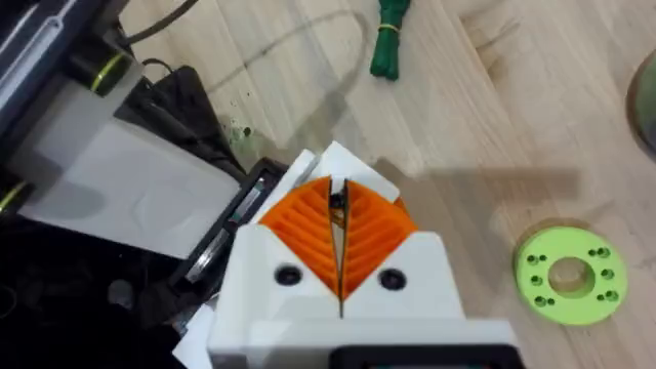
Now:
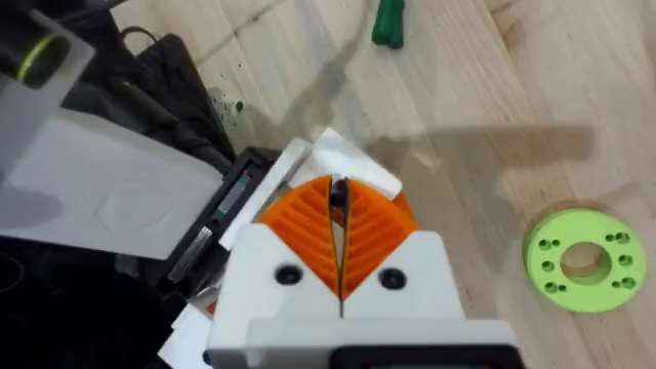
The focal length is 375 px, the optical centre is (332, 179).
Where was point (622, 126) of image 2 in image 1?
[598, 150]
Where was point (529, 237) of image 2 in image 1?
[518, 253]
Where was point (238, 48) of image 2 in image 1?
[247, 79]
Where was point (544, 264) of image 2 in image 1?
[533, 279]
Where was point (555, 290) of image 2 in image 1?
[544, 304]
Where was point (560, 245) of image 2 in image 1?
[547, 260]
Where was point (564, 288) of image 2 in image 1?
[552, 302]
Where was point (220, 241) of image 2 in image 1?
[233, 243]
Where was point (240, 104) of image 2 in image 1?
[248, 129]
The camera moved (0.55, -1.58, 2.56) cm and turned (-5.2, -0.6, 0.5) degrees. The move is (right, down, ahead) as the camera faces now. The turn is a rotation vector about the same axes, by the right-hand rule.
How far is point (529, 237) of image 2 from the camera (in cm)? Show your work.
In image 1: (518, 253)
Lens distortion: small
Corrected for the turn = (518, 253) rotated by (5.2, 0.6, -0.5) degrees = (521, 217)
Parallax in y = 217 - 237 = -20 px
Pixels from centre = 217 - 179 = 38 px
Depth = (focal length * move down - pixels from centre * move ahead) / parallax = (375 * (-1.58) - 38 * 2.56) / (-20) = (-592.5 - 97.28) / (-20) = -689.78 / (-20) = 34.5 cm
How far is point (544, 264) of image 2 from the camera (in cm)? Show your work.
In image 1: (533, 279)
Lens distortion: small
Corrected for the turn = (533, 279) rotated by (5.2, 0.6, -0.5) degrees = (535, 242)
Parallax in y = 242 - 264 = -22 px
Pixels from centre = 242 - 179 = 63 px
Depth = (focal length * move down - pixels from centre * move ahead) / parallax = (375 * (-1.58) - 63 * 2.56) / (-22) = (-592.5 - 161.28) / (-22) = -753.78 / (-22) = 34.3 cm
